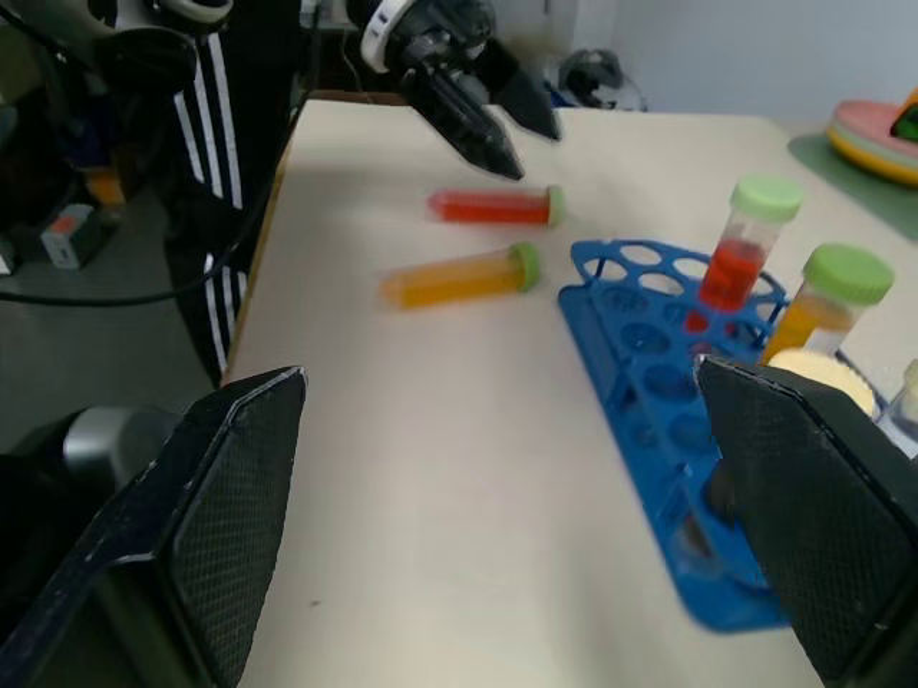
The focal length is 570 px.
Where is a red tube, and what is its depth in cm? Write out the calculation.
Position in the image: (495, 207)
Opposite edges: (429, 206), (561, 206)
Apparent span = 561 - 429 = 132 px
True span ~ 11.2 cm
Distance from the camera = focal length * true span / apparent span = 570 * 11.2 / 132 = 48.4 cm
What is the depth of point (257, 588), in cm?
7.4
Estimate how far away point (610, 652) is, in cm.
23.1
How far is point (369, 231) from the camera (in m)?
0.46
